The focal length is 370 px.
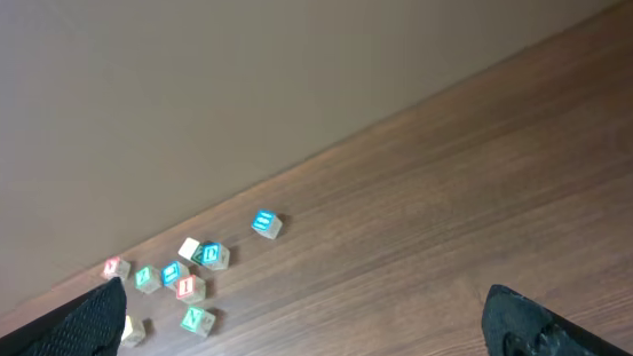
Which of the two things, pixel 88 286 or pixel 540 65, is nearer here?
pixel 540 65

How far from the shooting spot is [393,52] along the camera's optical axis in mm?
550

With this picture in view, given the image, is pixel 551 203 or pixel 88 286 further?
pixel 88 286

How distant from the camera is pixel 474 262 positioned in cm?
44.8

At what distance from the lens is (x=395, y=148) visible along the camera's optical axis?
0.592 metres

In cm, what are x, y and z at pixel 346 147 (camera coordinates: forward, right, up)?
(63.3, 5.0, 5.3)

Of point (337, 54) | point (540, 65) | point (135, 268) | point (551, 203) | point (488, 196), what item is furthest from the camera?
point (135, 268)

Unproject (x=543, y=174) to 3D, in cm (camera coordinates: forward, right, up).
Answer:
(47.9, 28.8, 0.5)

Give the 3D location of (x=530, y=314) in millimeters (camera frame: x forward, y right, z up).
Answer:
(79, 44, -28)

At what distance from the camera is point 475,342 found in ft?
1.318

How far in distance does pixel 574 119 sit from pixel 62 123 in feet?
2.272

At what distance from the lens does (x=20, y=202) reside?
0.555 metres

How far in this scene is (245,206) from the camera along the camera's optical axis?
64.0cm

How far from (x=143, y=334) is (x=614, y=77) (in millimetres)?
778

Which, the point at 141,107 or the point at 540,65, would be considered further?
the point at 540,65

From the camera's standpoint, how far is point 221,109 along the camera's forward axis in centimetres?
53.8

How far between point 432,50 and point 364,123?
0.154m

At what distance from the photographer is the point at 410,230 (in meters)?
0.503

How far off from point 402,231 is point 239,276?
24.9 centimetres

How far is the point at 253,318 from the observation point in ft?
1.682

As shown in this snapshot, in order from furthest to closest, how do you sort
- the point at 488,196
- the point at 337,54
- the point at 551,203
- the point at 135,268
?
the point at 135,268
the point at 337,54
the point at 488,196
the point at 551,203

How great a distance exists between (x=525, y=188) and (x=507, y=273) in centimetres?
11.7

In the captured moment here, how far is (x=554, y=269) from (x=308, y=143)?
1.264 feet
